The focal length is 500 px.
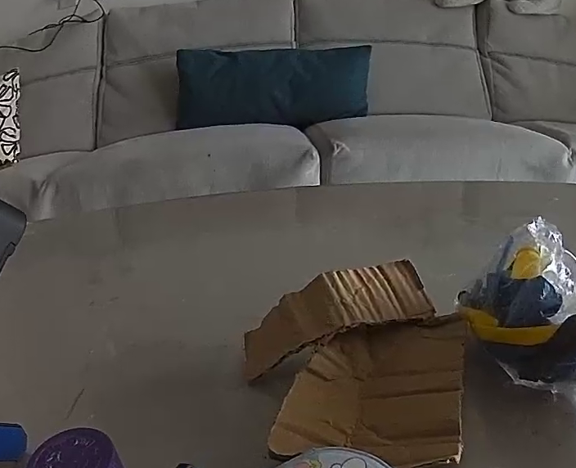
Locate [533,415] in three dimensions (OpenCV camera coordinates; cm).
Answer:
(11.6, 8.5, 20.9)

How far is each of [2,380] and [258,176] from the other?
988mm

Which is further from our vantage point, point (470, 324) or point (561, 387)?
point (470, 324)

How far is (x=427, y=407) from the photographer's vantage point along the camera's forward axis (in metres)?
0.21

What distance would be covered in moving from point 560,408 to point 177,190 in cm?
111.1

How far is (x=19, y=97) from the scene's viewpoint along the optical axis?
165.6cm

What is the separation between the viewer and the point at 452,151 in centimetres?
127.0

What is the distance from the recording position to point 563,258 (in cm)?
23.5

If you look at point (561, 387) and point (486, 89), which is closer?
point (561, 387)

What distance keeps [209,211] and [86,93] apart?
138.7 centimetres

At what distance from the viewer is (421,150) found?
1267 millimetres

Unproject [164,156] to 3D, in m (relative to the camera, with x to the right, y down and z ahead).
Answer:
(-0.316, -0.201, 1.249)

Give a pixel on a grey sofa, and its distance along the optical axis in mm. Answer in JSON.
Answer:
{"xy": [334, 137], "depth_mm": 1316}

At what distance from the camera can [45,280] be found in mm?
448

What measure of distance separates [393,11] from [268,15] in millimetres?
468

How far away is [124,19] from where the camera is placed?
1.75 m

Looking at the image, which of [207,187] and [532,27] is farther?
[532,27]

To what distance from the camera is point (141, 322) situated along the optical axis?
1.119 feet
